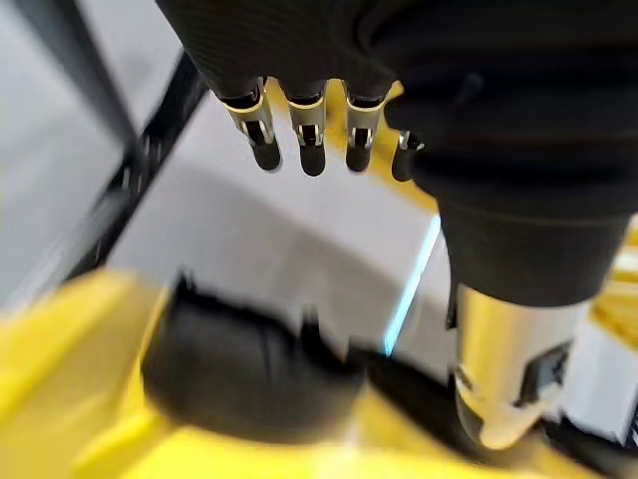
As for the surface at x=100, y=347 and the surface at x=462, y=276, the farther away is the surface at x=100, y=347.
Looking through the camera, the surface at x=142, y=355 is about 18.1 cm away.
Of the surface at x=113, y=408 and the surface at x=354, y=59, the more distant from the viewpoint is the surface at x=113, y=408.
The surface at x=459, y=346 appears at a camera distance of 9.6 cm.
